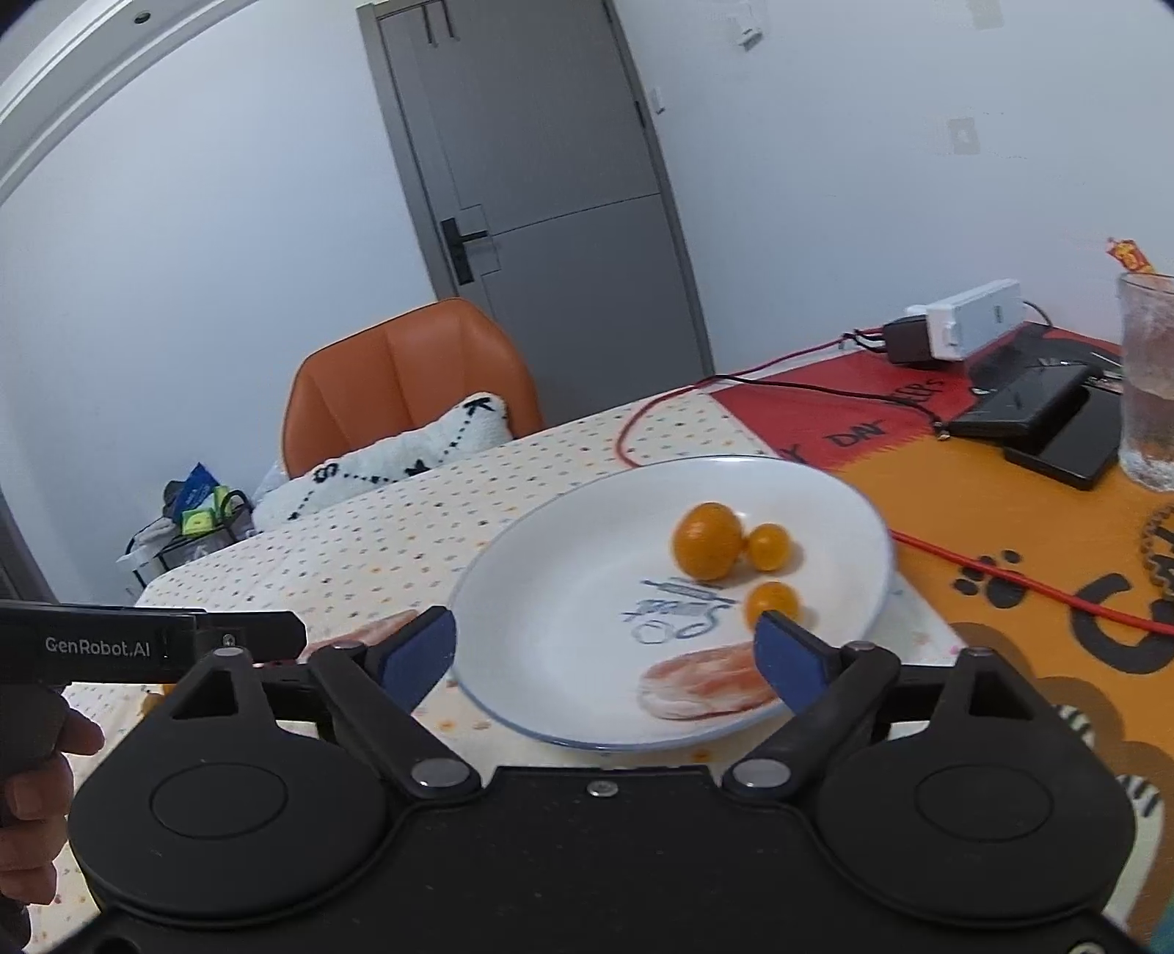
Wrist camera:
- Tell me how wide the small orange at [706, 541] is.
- Maybe 1.3 in.
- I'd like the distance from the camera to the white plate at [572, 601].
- I'd estimate 11.4 in.
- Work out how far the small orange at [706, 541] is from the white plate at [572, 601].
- Just about 3.2 in.
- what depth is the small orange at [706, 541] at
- I'd say 10.2 in.
